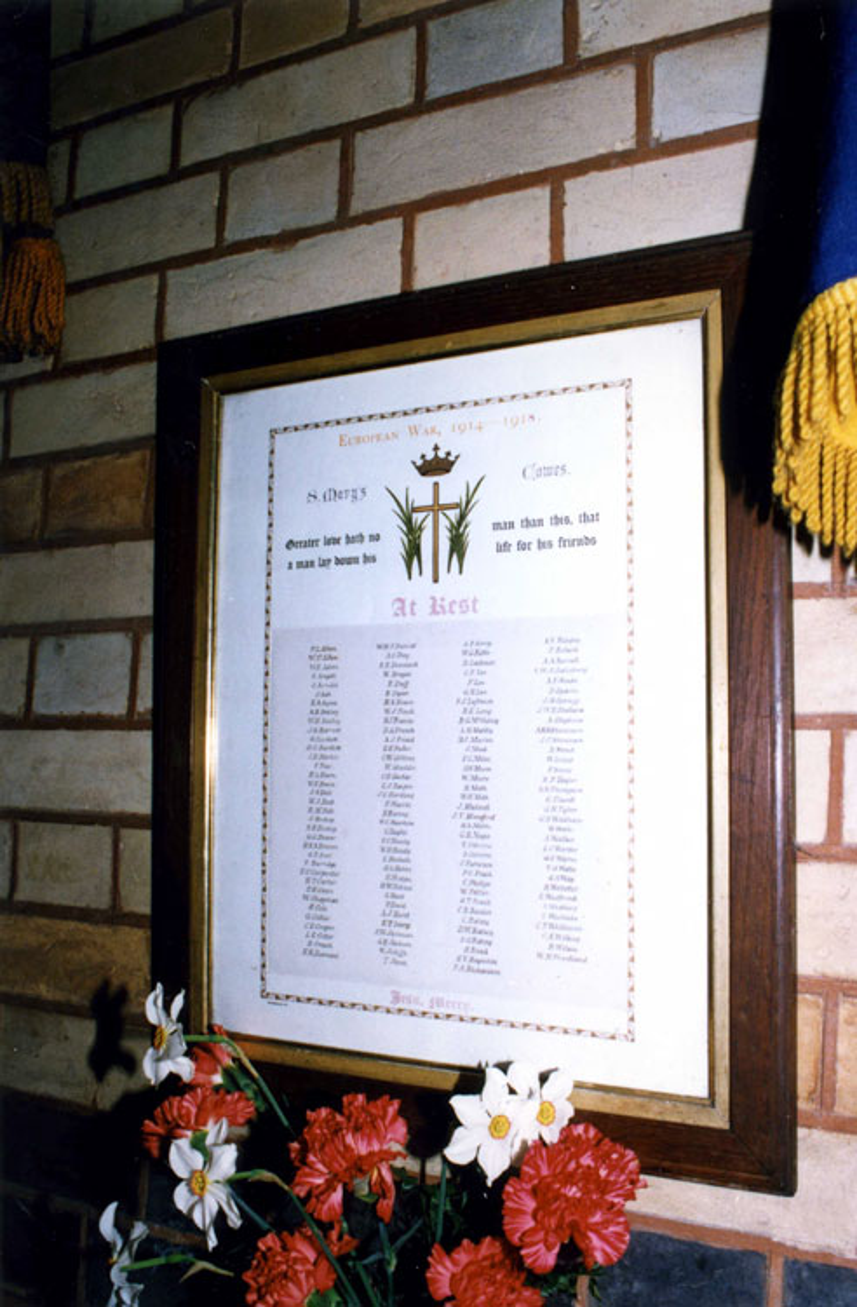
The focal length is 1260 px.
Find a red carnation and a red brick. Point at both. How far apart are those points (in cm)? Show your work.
Red carnation: pixel (572, 1199), depth ≈ 70.8 cm
Red brick: pixel (100, 495), depth ≈ 106.2 cm
Difference in the image plane ≈ 56.5 cm
Depth difference = 106.2 - 70.8 = 35.4 cm
Distance = sqrt(difference in the image plane^2 + depth difference^2) = sqrt(56.5^2 + 35.4^2) = 66.7 cm
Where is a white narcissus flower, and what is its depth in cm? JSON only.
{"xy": [206, 1180], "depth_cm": 78.0}
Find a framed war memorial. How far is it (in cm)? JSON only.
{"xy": [483, 701], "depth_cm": 87.7}
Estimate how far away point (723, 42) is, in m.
0.849
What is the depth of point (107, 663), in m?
1.042
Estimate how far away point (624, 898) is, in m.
0.829
